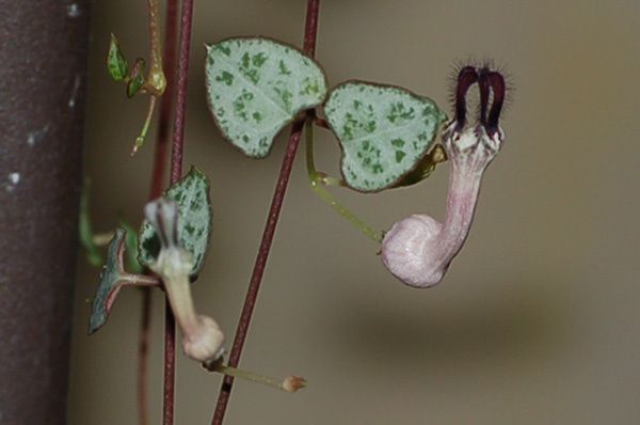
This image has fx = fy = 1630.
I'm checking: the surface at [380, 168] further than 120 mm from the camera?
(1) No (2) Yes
(2)

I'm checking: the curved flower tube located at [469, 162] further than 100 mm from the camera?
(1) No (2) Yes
(2)

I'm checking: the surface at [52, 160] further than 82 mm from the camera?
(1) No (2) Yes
(2)

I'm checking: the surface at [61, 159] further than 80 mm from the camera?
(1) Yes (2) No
(1)

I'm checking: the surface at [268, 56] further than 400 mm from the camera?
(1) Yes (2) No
(2)

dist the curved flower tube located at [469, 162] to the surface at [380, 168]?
0.4 in

